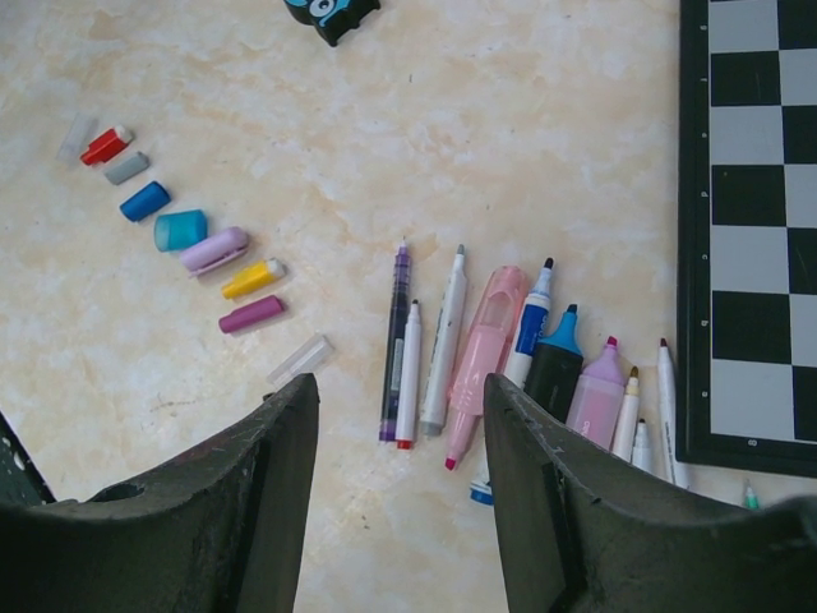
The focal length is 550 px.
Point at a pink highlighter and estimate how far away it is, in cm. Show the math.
Pixel: (485, 351)
Edges: (448, 467), (512, 265)
Span in pixels = sqrt((512 - 448)^2 + (467 - 265)^2) = 212 px
True span ≈ 11.8 cm
Depth = focal length * true span / span in pixels = 550 * 11.8 / 212 = 30.6 cm
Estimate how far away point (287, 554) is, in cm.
10.9
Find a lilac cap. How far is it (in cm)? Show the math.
Pixel: (222, 248)
Edges: (185, 266), (247, 235)
Span in pixels = sqrt((247 - 185)^2 + (266 - 235)^2) = 69 px
True span ≈ 4.4 cm
Depth = focal length * true span / span in pixels = 550 * 4.4 / 69 = 35.1 cm
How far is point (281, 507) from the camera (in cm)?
10.2
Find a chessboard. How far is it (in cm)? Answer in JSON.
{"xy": [816, 337], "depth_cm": 26.3}
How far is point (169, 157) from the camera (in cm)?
40.4
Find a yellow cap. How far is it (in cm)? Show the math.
Pixel: (267, 271)
Edges: (223, 293), (280, 264)
Span in pixels = sqrt((280 - 223)^2 + (293 - 264)^2) = 64 px
True span ≈ 4.2 cm
Depth = focal length * true span / span in pixels = 550 * 4.2 / 64 = 36.1 cm
